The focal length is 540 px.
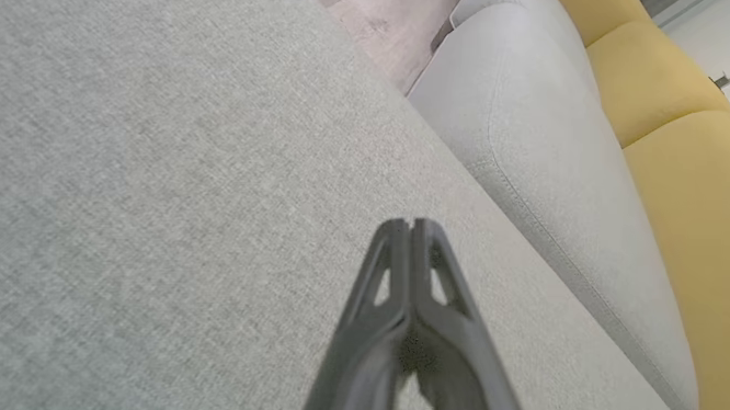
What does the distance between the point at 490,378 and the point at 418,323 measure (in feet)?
0.04

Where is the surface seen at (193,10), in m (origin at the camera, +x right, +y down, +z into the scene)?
(-0.076, -0.087, 0.241)

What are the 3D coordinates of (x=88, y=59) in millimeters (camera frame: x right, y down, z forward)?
(-92, -49, 184)

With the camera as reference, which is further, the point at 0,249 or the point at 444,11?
the point at 444,11

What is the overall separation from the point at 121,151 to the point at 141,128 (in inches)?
0.54

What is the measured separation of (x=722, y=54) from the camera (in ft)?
7.42

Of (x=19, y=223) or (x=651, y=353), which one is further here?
(x=651, y=353)

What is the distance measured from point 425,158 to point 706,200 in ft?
3.61

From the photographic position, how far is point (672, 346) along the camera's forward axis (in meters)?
0.72

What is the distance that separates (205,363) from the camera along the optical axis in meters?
0.16

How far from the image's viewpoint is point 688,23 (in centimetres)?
280.3

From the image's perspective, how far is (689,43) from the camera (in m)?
2.60

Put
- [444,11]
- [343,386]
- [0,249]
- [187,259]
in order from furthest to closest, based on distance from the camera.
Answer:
[444,11] → [187,259] → [0,249] → [343,386]

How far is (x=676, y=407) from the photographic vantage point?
71.0 centimetres

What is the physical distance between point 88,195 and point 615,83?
214.4cm

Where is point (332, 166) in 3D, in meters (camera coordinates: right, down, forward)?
(-0.015, -0.018, 0.253)

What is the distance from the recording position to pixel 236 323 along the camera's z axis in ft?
0.56

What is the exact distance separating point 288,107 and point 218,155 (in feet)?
0.20

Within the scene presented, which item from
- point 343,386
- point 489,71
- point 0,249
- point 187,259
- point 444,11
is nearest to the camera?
point 343,386

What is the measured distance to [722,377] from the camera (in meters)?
0.80

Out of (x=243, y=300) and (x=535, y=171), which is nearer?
(x=243, y=300)

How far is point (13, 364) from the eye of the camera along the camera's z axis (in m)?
0.13

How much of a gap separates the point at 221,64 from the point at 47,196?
4.16 inches
